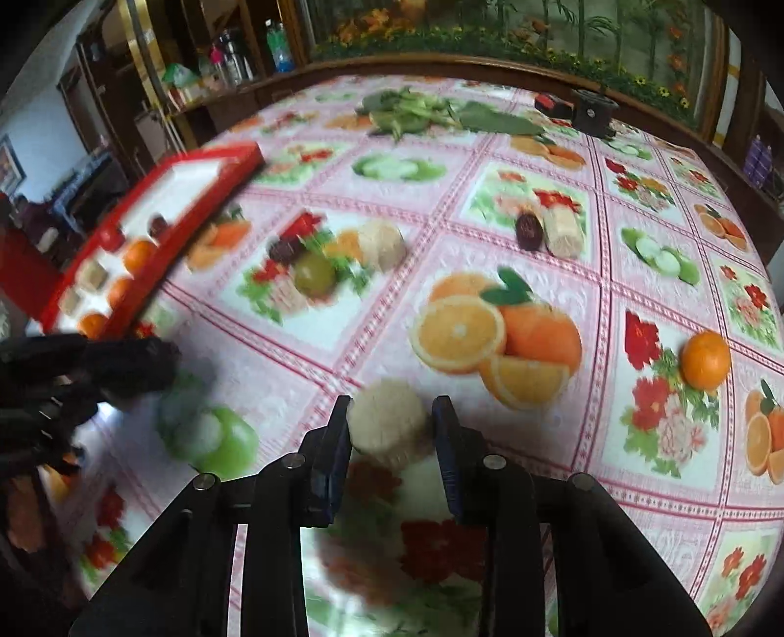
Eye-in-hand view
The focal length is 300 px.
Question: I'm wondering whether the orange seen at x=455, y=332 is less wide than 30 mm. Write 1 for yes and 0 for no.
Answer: 0

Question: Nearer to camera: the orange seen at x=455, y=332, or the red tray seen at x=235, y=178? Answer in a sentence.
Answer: From the camera's viewpoint, the closer of the orange seen at x=455, y=332 and the red tray seen at x=235, y=178 is the orange.

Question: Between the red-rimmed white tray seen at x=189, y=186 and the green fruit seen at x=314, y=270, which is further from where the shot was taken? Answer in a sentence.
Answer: Of the two, the green fruit seen at x=314, y=270 and the red-rimmed white tray seen at x=189, y=186, the farther is the red-rimmed white tray.

